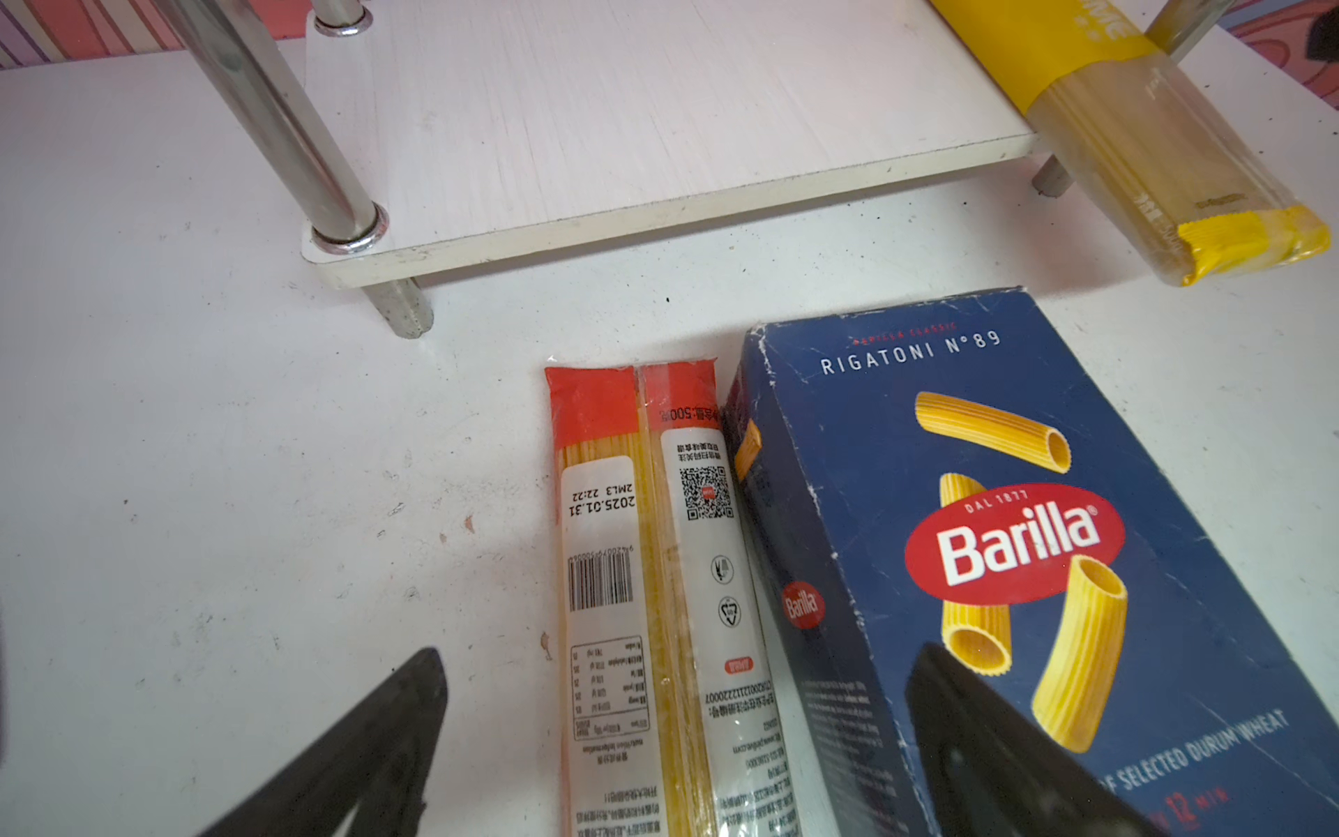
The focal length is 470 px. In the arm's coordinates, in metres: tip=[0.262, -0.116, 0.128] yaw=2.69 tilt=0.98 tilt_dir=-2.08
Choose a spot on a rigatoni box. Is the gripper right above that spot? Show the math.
Rigatoni box: pixel (964, 507)
Where the gripper would land: (651, 689)
Offset right in the picture ≈ 0.110 m
Offset up in the picture ≈ 0.051 m
Picture right, in the arm's axes = (cos(yaw), sin(yaw)) = (cos(2.69), sin(2.69)) = (-0.900, 0.436)
Picture up, in the arm's axes = (-sin(yaw), cos(yaw)) = (-0.436, -0.900)
Move = offset right × picture right + offset up × picture up = 0.110 × (-0.900, 0.436) + 0.051 × (-0.436, -0.900) = (-0.121, 0.002) m
Goal = tip + move = (0.262, -0.116) + (-0.121, 0.002) = (0.141, -0.114) m
Distance to move = √((-0.121)² + 0.002²) = 0.121 m
Lined up (within 0.02 m)? 0.121 ≥ 0.02, so no
